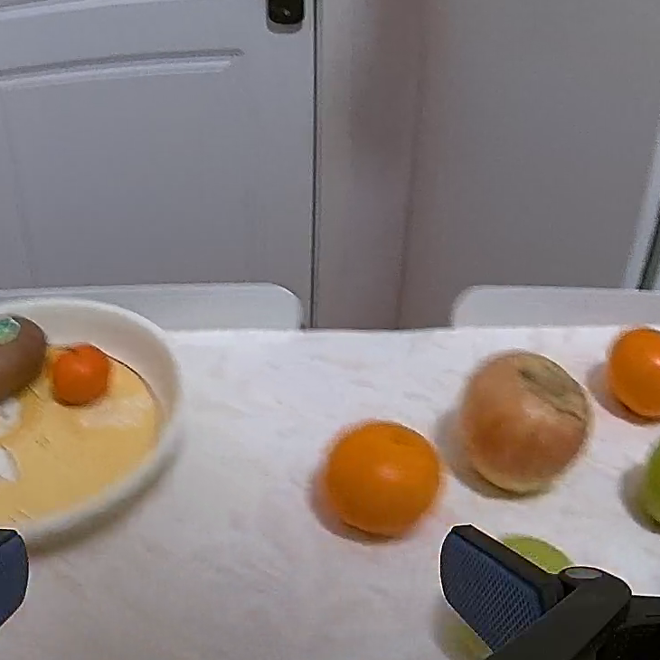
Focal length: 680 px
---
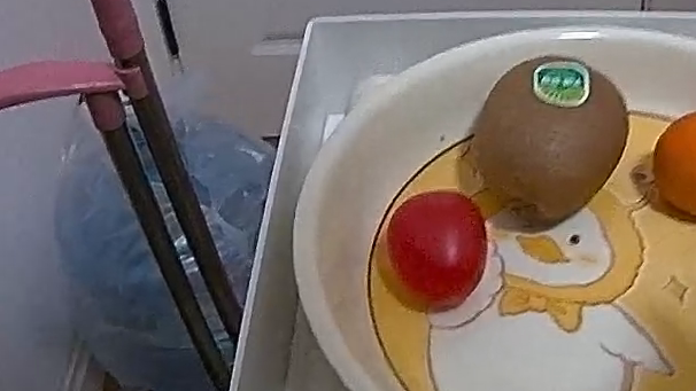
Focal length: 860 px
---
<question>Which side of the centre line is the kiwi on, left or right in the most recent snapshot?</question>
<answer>Right</answer>
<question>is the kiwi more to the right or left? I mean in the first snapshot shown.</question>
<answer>Left</answer>
